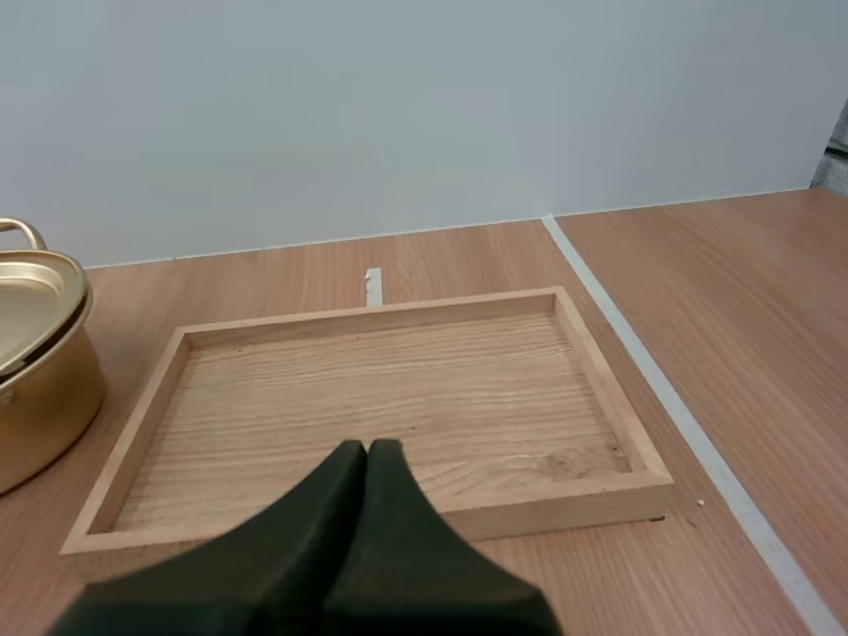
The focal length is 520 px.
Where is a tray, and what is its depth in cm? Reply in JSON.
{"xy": [496, 387], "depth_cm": 29.4}
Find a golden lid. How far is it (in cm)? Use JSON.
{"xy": [43, 284], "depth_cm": 30.8}
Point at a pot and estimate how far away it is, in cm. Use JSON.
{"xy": [51, 376], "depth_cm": 25.9}
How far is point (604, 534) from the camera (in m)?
0.225
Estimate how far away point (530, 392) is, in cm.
28.8
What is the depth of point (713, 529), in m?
0.223
